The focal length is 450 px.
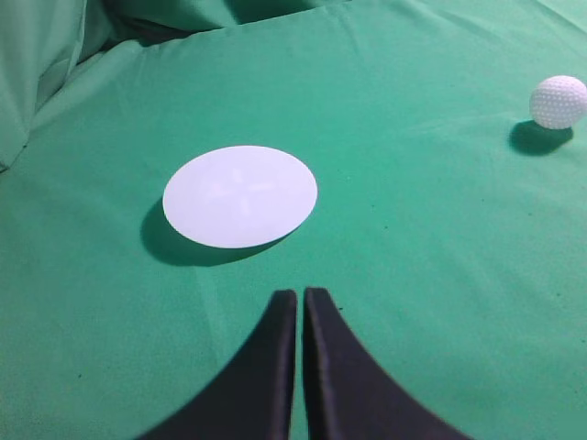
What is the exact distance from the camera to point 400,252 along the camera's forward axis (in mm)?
285

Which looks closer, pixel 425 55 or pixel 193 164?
pixel 193 164

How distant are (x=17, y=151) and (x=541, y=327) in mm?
470

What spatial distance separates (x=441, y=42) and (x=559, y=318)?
0.356 meters

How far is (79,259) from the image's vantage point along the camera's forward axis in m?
0.326

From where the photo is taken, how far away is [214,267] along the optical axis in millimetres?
301

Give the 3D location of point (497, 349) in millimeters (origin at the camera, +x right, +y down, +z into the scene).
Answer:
(103, 73, 229)

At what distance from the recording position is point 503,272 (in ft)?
0.859

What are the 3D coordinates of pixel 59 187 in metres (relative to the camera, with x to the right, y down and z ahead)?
(-0.205, -0.015, 0.399)

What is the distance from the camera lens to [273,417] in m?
0.065

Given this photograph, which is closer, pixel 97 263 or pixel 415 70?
pixel 97 263

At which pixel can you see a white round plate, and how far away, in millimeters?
(240,196), 344 millimeters

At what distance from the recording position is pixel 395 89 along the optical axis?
0.440m

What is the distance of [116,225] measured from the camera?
13.72 inches

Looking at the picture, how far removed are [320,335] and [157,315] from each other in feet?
0.695

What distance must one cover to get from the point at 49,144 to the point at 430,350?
413 millimetres

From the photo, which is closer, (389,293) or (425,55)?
(389,293)

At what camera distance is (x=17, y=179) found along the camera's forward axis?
41.8 centimetres
